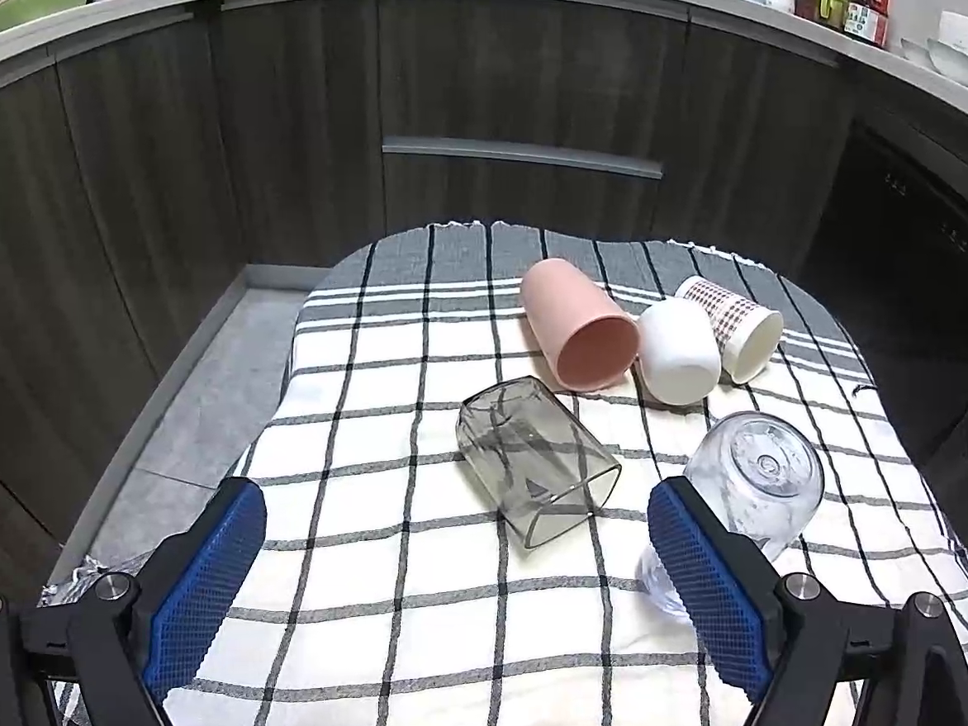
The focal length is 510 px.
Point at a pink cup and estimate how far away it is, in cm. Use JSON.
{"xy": [579, 361], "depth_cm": 40.0}
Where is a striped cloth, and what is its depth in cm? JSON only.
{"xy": [405, 682], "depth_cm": 22.4}
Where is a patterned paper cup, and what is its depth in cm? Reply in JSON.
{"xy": [749, 331], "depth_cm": 36.6}
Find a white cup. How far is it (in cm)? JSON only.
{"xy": [680, 353], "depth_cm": 35.5}
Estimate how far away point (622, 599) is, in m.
0.263
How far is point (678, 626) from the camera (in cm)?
24.6
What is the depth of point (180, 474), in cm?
85.8
